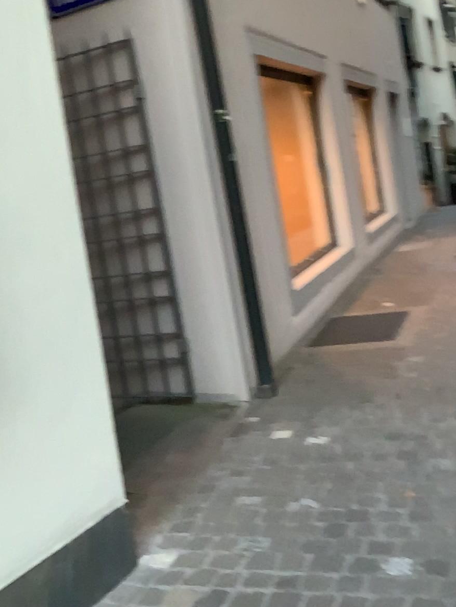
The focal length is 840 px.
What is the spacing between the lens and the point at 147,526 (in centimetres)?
327

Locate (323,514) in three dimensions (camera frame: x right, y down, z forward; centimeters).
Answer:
(35, 77, 317)

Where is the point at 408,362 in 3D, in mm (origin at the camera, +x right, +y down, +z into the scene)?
(1065, 344, 4960)

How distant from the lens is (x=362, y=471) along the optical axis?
11.5 feet

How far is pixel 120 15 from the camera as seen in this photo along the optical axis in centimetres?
470

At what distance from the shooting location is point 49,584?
8.46ft

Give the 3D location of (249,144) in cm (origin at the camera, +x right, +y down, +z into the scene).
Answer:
(12, -91, 470)

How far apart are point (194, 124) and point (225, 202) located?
46 centimetres

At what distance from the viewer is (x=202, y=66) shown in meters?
4.43

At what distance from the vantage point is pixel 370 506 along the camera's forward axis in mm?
3183

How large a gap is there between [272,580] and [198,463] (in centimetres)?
120

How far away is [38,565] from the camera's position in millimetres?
2545

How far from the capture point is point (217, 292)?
15.3 ft

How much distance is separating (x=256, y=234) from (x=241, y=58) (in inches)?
39.7

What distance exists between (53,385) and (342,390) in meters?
2.37

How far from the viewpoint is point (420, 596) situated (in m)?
2.56
